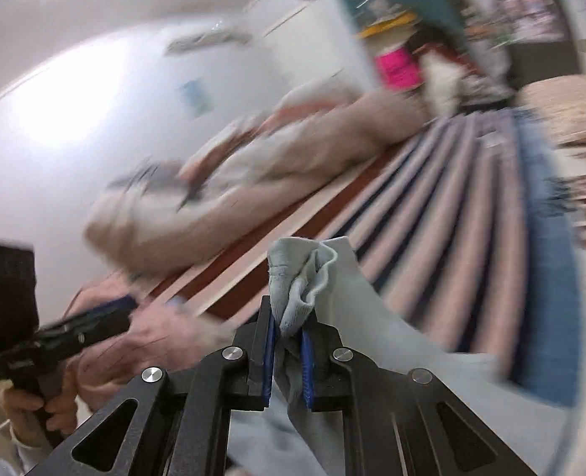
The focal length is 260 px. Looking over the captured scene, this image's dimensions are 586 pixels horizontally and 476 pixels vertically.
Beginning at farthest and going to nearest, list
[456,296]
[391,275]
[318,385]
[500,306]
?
[391,275]
[456,296]
[500,306]
[318,385]

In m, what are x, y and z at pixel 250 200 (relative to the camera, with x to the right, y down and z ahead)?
(-0.111, -0.097, 0.664)

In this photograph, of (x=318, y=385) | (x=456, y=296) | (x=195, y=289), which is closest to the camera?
(x=318, y=385)

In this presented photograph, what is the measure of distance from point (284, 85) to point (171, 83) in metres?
1.652

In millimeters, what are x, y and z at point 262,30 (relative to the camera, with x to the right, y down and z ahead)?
(-400, -2925, 2752)

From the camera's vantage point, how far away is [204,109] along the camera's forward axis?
2474 millimetres

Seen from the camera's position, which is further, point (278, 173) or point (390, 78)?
point (390, 78)

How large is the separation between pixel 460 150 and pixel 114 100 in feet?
8.877

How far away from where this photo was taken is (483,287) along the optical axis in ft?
0.807

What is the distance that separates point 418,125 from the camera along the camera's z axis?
2.612 ft

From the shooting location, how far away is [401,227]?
0.435 metres

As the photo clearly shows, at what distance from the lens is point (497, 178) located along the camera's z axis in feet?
1.317

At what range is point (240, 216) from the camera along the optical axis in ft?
2.118

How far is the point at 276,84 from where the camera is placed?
3.120 metres

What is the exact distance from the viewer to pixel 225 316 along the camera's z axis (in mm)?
421

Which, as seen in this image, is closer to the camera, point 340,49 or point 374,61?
point 374,61

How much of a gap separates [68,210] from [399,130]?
2.444 meters

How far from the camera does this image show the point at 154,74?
2022 mm

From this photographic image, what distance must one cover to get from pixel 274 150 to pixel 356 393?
0.692 meters

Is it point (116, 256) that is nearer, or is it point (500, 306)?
point (500, 306)

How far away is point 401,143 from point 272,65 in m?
3.126

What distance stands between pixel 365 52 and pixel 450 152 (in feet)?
8.339

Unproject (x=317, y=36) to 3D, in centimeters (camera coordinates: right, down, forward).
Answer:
(32.5, -247.5, 247.1)
